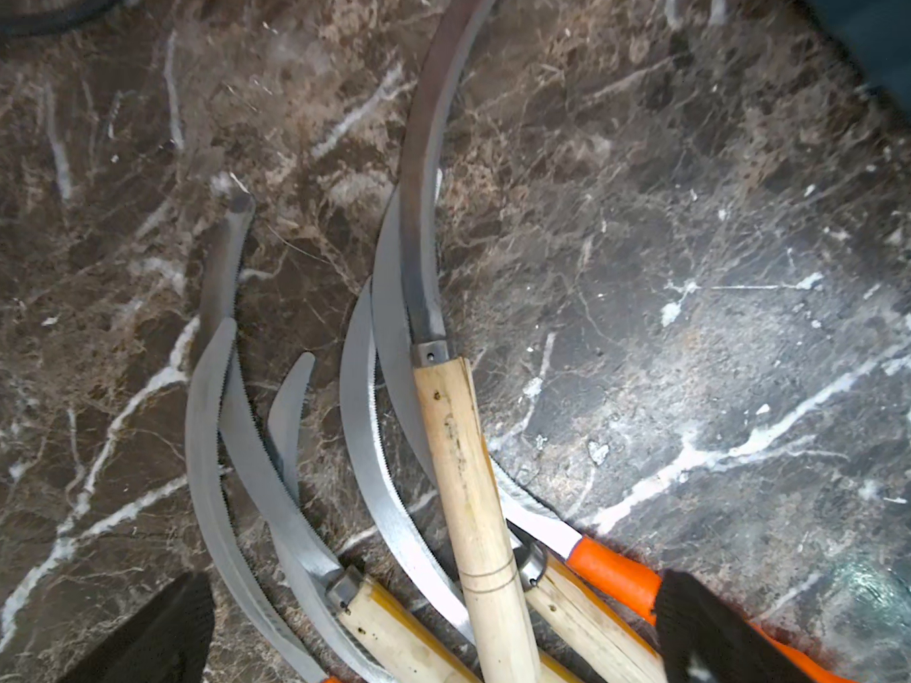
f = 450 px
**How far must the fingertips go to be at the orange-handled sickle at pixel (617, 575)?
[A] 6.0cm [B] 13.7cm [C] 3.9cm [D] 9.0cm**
B

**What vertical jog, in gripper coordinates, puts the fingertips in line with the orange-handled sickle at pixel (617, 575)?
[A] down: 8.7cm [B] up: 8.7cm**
A

